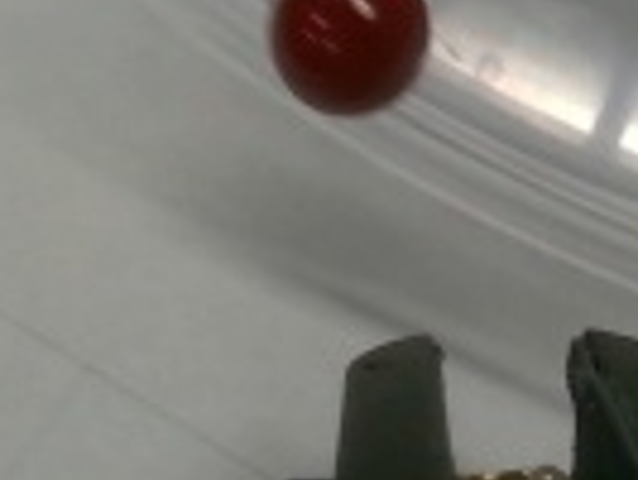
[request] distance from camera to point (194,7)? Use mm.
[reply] Close to 169 millimeters.
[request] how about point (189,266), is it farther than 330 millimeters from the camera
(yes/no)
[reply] No.
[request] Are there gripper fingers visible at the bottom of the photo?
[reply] Yes, two dark gripper fingers are visible there.
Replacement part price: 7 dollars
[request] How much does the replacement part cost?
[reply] The replacement part costs 7 dollars.
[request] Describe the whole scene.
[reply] A shiny, curved silver surface with a glossy red round piece by its rim fills the top of the view. Below it is a pale surface with thin lines and a soft shadow. Two dark gripper fingers reach in from the bottom edge.
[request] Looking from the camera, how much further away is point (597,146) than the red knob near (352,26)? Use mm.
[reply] Point (597,146) sits 40 millimeters further back.
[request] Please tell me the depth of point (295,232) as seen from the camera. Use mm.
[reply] 149 millimeters.
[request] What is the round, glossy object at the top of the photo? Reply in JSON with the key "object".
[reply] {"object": "red ball-shaped knob"}
